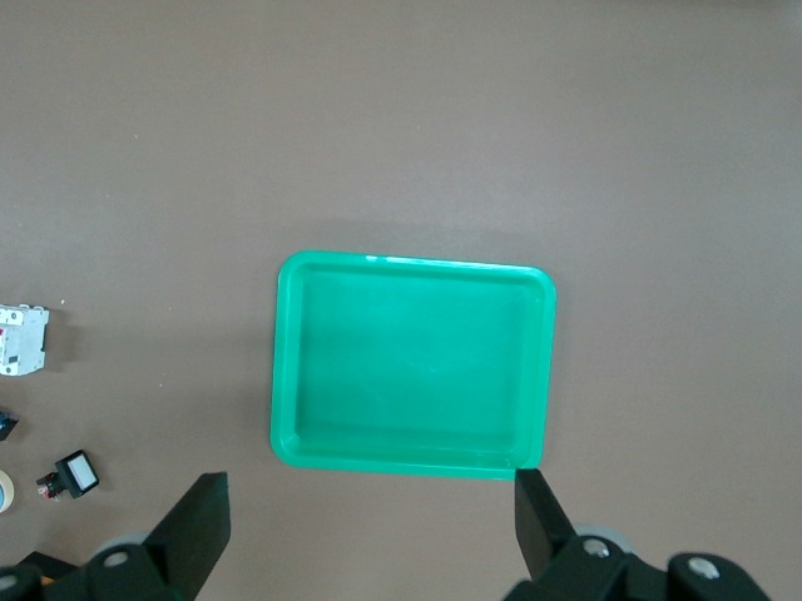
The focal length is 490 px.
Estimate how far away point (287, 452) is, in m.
0.59
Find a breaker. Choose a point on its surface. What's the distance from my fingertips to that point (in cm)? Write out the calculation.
Where the fingertips would meet: at (371, 478), depth ~ 16.4 cm
Breaker: at (23, 342), depth ~ 56.2 cm
Forward = object depth - fingertip depth = 56.2 - 16.4 = 39.8 cm
Right of the fingertips ~ -43.4 cm
Down from the fingertips ~ -1.3 cm
Total distance = sqrt(forward**2 + right**2 + down**2) = sqrt(39.8**2 + (-43.4)**2 + (-1.3)**2) = 58.9 cm
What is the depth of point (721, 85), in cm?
58.9
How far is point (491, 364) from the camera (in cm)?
60.9
